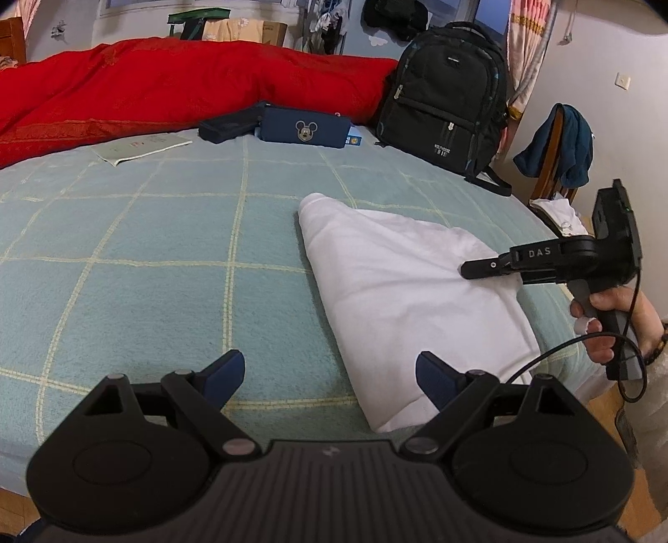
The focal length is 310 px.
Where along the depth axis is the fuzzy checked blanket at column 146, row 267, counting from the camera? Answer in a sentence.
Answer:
The depth at the fuzzy checked blanket at column 146, row 267 is 27.2 centimeters.
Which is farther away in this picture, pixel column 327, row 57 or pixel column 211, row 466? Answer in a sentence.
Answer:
Between pixel column 211, row 466 and pixel column 327, row 57, the one that lies farther from the camera is pixel column 327, row 57.
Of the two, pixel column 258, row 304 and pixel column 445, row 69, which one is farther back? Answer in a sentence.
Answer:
Between pixel column 258, row 304 and pixel column 445, row 69, the object deeper in the scene is pixel column 445, row 69.
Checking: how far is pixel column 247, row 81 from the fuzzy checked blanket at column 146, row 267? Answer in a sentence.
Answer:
Going straight from pixel column 247, row 81 to the fuzzy checked blanket at column 146, row 267 covers 61.8 centimeters.
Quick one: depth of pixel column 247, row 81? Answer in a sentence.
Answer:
Measured from the camera, pixel column 247, row 81 is 64.7 centimeters away.
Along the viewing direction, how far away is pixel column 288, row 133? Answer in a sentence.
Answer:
Pixel column 288, row 133 appears at a camera distance of 62.5 centimeters.
